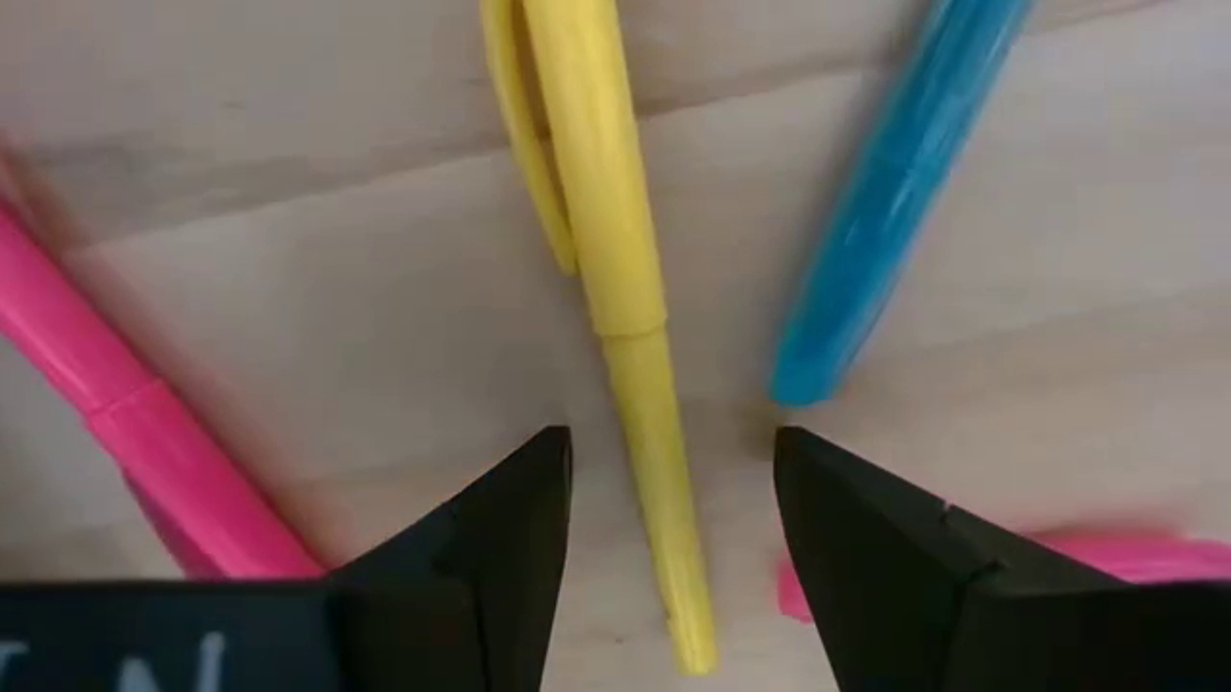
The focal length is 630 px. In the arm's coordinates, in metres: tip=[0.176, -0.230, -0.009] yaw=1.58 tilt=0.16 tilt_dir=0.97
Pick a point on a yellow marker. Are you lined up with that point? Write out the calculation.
Yellow marker: at (624, 366)
Going straight down, the gripper lands at: (678, 460)
Gap right in the image ≈ -0.009 m
Gap up in the image ≈ 0.020 m
Image right, in the arm's axes = (cos(yaw), sin(yaw)) = (cos(1.58), sin(1.58)) = (-0.009, 1.000)
Image up, in the arm's axes = (-sin(yaw), cos(yaw)) = (-1.000, -0.009)
Move = gap right * image right + gap up * image up = -0.009 * (-0.009, 1.000) + 0.020 * (-1.000, -0.009) = (-0.020, -0.009) m
Goal = tip + move = (0.176, -0.230) + (-0.020, -0.009) = (0.156, -0.239) m
Distance to move = sqrt((-0.020)^2 + (-0.009)^2) = 0.022 m
Lined up (within 0.02 m)? 0.022 >= 0.02, so no
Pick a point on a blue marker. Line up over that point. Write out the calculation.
Blue marker: at (897, 193)
Going straight down, the gripper lands at: (678, 460)
Gap right in the image ≈ 0.029 m
Gap up in the image ≈ 0.047 m
Image right, in the arm's axes = (cos(yaw), sin(yaw)) = (cos(1.58), sin(1.58)) = (-0.009, 1.000)
Image up, in the arm's axes = (-sin(yaw), cos(yaw)) = (-1.000, -0.009)
Move = gap right * image right + gap up * image up = 0.029 * (-0.009, 1.000) + 0.047 * (-1.000, -0.009) = (-0.047, 0.029) m
Goal = tip + move = (0.176, -0.230) + (-0.047, 0.029) = (0.129, -0.201) m
Distance to move = sqrt((-0.047)^2 + 0.029^2) = 0.055 m
Lined up before moving (within 0.02 m)? 0.055 >= 0.02, so no
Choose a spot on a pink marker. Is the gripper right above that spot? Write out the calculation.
Pink marker: at (137, 423)
Going straight down, the gripper lands at: (678, 460)
Gap right in the image ≈ -0.088 m
Gap up in the image ≈ 0.012 m
Image right, in the arm's axes = (cos(yaw), sin(yaw)) = (cos(1.58), sin(1.58)) = (-0.009, 1.000)
Image up, in the arm's axes = (-sin(yaw), cos(yaw)) = (-1.000, -0.009)
Move = gap right * image right + gap up * image up = -0.088 * (-0.009, 1.000) + 0.012 * (-1.000, -0.009) = (-0.011, -0.088) m
Goal = tip + move = (0.176, -0.230) + (-0.011, -0.088) = (0.165, -0.318) m
Distance to move = sqrt((-0.011)^2 + (-0.088)^2) = 0.089 m
Lined up (within 0.02 m)? 0.089 >= 0.02, so no
